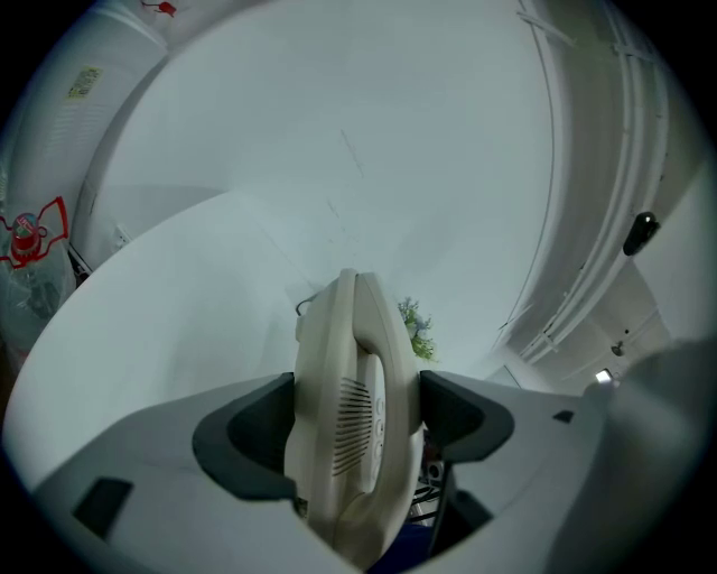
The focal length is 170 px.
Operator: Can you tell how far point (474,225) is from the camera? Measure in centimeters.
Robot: approximately 60.1 centimeters
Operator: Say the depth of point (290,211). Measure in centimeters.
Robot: approximately 41.0 centimeters
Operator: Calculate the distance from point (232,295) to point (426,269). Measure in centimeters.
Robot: approximately 66.4 centimeters
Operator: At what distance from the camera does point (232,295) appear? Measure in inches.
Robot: approximately 8.6 inches
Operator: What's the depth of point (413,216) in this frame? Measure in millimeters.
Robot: approximately 513 millimeters
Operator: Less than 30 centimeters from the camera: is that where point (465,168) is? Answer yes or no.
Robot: no
